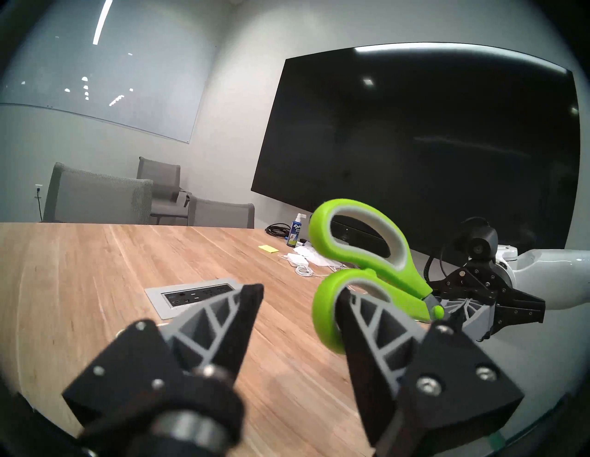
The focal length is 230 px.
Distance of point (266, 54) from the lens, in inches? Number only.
69.5
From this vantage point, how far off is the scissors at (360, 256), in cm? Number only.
11.5
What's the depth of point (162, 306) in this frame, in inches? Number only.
17.4
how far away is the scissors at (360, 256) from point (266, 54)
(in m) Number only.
2.244
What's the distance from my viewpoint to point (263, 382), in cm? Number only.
34.3
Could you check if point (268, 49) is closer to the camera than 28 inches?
No
